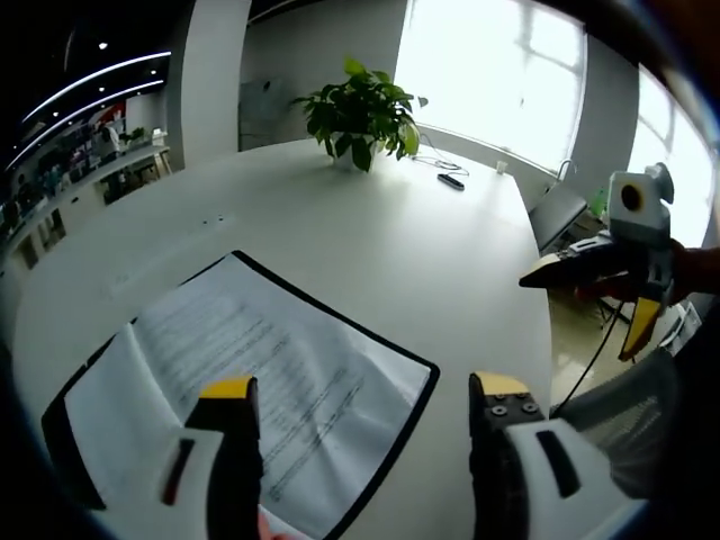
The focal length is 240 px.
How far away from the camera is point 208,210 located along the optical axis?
41.7 cm

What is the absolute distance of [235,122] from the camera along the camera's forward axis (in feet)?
6.909

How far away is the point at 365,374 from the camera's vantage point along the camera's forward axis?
7.66 inches

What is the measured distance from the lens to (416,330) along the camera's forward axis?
0.256 m

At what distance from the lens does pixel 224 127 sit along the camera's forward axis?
201.9 centimetres

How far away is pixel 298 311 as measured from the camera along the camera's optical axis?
247mm

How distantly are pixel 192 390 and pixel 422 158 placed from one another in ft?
4.035

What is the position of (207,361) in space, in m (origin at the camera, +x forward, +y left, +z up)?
(0.176, 0.146, -0.086)

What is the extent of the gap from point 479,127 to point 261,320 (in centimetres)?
229.2

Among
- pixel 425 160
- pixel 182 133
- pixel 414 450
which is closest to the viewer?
pixel 414 450

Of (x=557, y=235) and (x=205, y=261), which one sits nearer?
(x=205, y=261)

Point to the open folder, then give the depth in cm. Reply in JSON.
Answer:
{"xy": [282, 372], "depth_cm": 18.6}

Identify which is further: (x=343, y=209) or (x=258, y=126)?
(x=258, y=126)

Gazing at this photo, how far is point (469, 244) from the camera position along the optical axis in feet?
1.408

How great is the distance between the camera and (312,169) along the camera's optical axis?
0.688 metres

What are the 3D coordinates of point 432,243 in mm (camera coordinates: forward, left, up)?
(410, -123, 47)

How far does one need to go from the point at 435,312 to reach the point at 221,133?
9.616 ft

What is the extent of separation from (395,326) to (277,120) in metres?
3.180
